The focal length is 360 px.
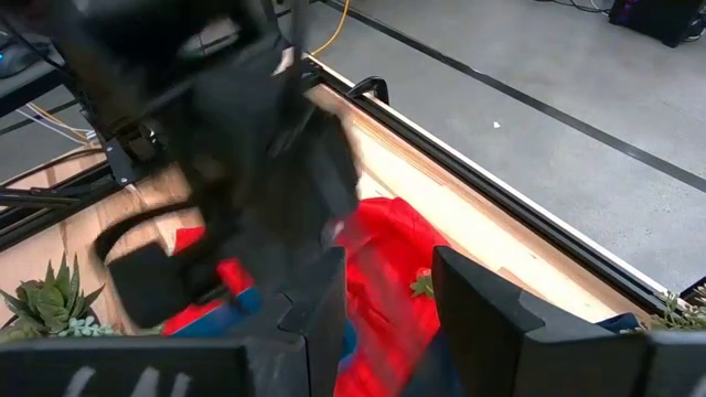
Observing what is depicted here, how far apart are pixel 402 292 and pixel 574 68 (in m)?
2.337

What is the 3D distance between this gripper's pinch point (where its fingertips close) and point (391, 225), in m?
0.384

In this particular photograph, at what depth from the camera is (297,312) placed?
6.5 cm

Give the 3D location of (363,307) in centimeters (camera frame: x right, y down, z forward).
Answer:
(0.4, 13.1, 43.6)

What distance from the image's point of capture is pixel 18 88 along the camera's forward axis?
2.584 ft

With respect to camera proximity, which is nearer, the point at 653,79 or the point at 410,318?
the point at 410,318

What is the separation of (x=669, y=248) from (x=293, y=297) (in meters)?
1.795

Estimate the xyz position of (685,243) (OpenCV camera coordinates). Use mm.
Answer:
(1277, 172, 1389)

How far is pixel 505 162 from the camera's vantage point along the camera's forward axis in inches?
68.84

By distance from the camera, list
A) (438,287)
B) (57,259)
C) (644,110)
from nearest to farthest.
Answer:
(438,287) < (57,259) < (644,110)

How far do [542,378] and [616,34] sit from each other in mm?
3099

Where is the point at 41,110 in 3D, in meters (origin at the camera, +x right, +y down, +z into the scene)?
(-2.173, -0.603, 2.406)

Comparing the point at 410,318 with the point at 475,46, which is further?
the point at 475,46

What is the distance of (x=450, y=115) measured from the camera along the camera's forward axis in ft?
6.604

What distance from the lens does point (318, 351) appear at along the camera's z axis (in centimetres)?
6.7

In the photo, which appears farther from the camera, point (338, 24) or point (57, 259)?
point (338, 24)

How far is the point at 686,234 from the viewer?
141.2 cm

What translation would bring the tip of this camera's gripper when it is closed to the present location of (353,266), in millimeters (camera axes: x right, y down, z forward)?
(-20, 70, 364)

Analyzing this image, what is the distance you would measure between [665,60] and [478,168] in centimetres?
243.6

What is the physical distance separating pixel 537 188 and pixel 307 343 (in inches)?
69.90

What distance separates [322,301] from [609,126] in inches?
87.91

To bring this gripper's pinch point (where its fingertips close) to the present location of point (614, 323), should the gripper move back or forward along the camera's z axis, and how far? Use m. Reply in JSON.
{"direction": "forward", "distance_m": 0.274}

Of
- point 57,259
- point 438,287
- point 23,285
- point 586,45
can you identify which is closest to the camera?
point 438,287

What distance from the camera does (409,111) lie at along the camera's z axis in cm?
206.6

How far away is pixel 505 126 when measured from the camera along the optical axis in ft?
6.261

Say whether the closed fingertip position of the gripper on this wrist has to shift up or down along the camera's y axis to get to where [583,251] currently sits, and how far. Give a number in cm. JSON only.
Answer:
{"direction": "down", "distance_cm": 4.8}

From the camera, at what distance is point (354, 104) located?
27.58 inches
